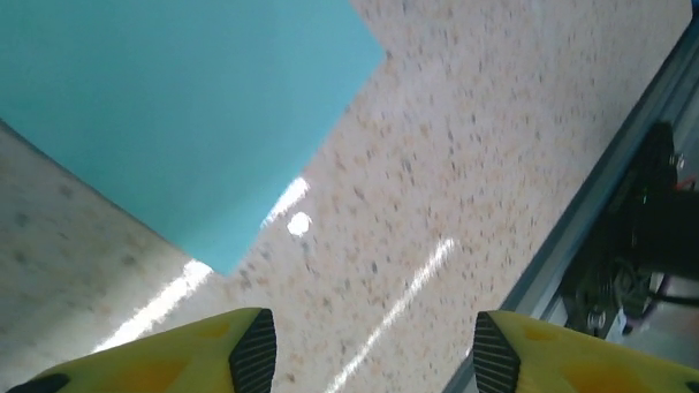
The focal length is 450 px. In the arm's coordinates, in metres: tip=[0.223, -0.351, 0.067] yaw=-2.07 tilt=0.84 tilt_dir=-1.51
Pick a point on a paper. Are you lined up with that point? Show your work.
Paper: at (149, 62)
Spot straight below the gripper: (245, 269)
Gap right in the image ≈ -0.026 m
Gap up in the image ≈ 0.059 m
Image right, in the arm's axes = (cos(yaw), sin(yaw)) = (cos(-2.07), sin(-2.07)) = (-0.479, -0.878)
Image up, in the arm's axes = (-sin(yaw), cos(yaw)) = (0.878, -0.479)
Move = gap right × image right + gap up × image up = -0.026 × (-0.479, -0.878) + 0.059 × (0.878, -0.479) = (0.064, -0.005) m
New position = tip + move = (0.223, -0.351) + (0.064, -0.005) = (0.287, -0.356) m
Distance to move = √(0.064² + (-0.005)²) = 0.064 m
Lined up (within 0.02 m)? 0.064 ≥ 0.02, so no
